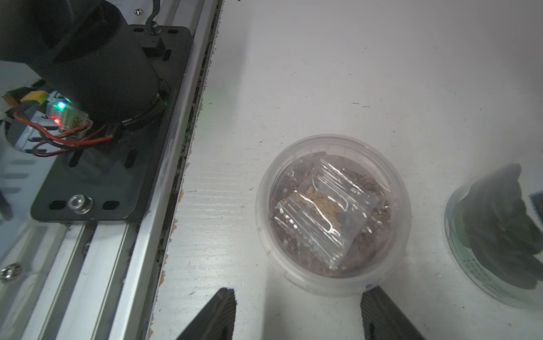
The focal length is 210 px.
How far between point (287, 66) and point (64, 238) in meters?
0.224

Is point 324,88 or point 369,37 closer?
point 324,88

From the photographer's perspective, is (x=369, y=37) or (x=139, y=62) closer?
(x=139, y=62)

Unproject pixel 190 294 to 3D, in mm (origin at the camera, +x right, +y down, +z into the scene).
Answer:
(-51, 74, 137)

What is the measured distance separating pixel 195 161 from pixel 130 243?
2.72 inches

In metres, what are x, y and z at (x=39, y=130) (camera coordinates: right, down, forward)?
(-0.147, -0.023, 0.146)

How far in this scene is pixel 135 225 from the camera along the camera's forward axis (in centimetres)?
15.9

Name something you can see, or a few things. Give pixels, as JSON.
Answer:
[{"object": "short clear plastic cup", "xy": [332, 216]}]

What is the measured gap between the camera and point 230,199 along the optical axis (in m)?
0.162

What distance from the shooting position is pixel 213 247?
14.8 cm

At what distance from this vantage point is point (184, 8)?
257 millimetres

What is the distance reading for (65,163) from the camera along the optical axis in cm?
16.1

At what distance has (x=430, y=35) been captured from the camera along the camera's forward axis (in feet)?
0.783

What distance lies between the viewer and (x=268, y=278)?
0.138 metres

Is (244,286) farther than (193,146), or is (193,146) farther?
(193,146)

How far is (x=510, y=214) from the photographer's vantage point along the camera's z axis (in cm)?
9.8

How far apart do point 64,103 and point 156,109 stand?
52 millimetres

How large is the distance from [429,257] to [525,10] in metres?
0.368
